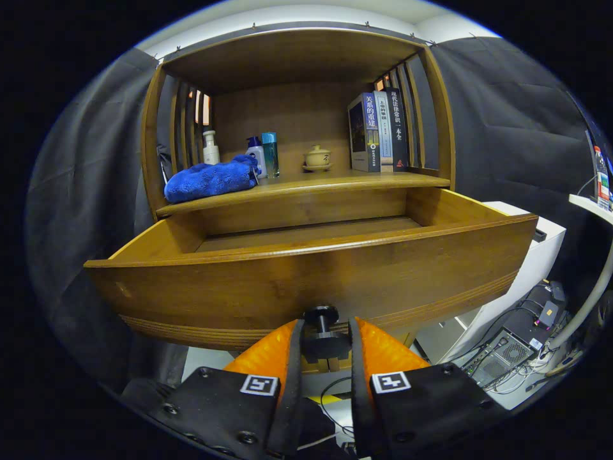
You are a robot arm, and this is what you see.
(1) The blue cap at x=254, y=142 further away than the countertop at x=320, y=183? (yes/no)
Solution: yes
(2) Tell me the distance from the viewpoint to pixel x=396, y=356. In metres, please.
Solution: 0.077 m
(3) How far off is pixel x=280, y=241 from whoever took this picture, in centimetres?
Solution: 39.9 cm
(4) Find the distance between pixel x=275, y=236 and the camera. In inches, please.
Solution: 16.7 in
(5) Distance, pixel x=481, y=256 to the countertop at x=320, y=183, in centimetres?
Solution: 26.6 cm
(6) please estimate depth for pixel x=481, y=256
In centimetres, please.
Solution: 14.1 cm
